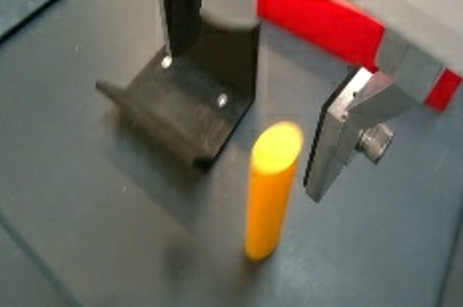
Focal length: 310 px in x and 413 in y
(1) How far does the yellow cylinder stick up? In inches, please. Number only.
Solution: 4.0
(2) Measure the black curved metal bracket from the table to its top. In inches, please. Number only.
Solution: 2.4
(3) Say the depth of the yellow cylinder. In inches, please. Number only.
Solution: 7.2
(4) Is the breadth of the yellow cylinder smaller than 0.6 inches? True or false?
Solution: false
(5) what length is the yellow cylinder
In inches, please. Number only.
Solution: 3.9
